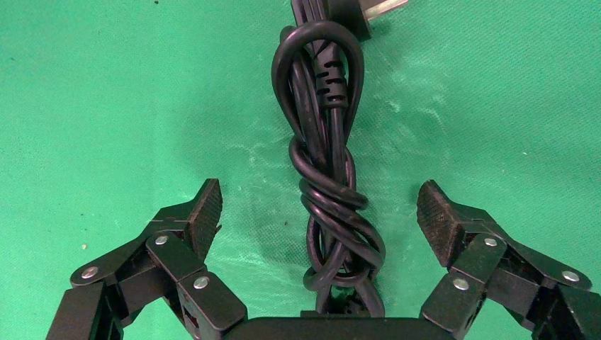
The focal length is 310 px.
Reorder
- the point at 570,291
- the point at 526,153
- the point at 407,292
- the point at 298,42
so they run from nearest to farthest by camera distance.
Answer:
1. the point at 570,291
2. the point at 298,42
3. the point at 526,153
4. the point at 407,292

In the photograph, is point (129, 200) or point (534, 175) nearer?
point (534, 175)

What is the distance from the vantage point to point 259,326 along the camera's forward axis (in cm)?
7.0

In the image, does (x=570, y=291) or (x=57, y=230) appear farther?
(x=57, y=230)

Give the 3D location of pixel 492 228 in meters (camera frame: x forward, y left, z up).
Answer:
(0.116, -0.072, -0.021)

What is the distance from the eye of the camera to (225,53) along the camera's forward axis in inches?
6.03

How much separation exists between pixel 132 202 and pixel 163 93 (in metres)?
0.07

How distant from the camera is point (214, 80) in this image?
6.19 inches

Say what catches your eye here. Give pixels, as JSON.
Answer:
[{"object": "coiled data cable", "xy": [325, 177]}]

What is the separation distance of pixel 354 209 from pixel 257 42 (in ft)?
0.30

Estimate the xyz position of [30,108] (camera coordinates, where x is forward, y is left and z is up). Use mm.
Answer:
(175, 155, 37)

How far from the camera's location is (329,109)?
0.13 meters

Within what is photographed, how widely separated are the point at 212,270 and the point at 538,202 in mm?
178

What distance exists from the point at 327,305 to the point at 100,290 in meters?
0.11

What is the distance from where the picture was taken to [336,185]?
0.440 ft

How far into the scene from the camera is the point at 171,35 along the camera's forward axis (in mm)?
154

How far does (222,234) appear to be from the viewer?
178mm

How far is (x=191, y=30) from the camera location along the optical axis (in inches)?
6.01
